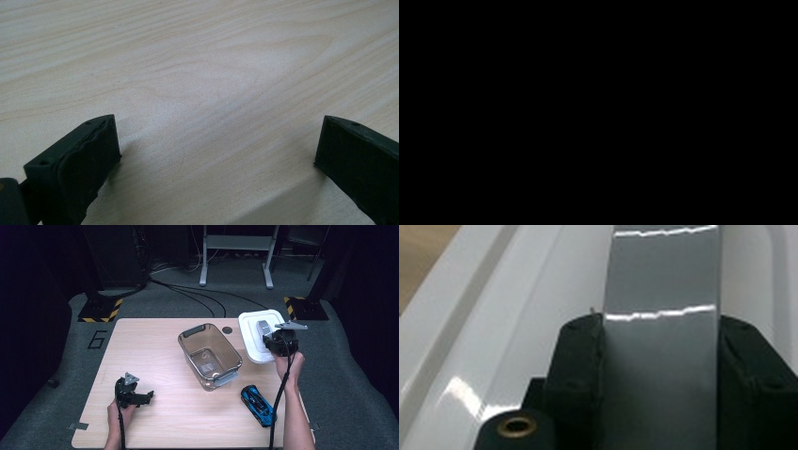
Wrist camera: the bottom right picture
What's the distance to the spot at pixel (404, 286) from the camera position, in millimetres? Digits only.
359
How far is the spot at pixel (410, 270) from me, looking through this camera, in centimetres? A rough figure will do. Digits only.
37
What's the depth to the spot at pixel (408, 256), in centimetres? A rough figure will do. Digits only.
38
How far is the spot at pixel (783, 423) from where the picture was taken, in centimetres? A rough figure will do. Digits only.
7
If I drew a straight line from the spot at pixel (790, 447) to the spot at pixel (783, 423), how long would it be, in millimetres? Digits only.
4
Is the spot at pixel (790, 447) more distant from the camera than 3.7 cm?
Yes
